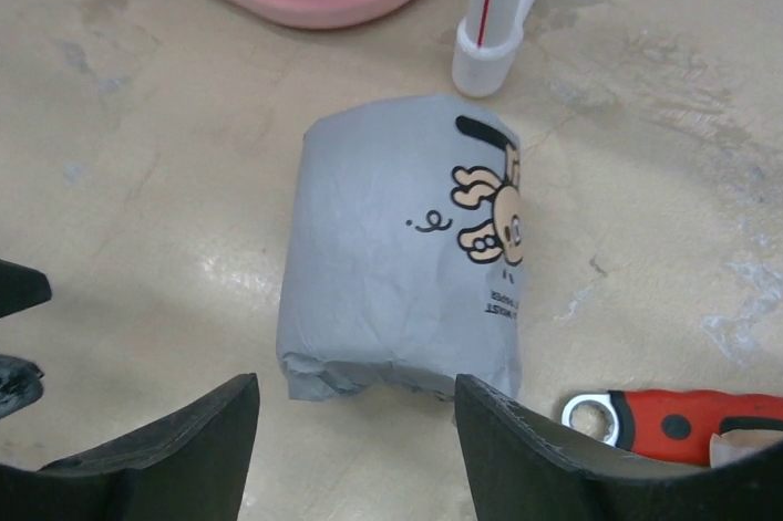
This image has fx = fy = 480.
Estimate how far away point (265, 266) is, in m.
0.296
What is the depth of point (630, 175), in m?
0.288
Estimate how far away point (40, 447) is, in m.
0.282
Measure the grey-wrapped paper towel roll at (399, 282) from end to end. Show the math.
Real size: about 12.1 cm
Edges: (398, 99), (401, 386)
Size in the image = sqrt((401 - 398)^2 + (386 - 99)^2) = 287 px
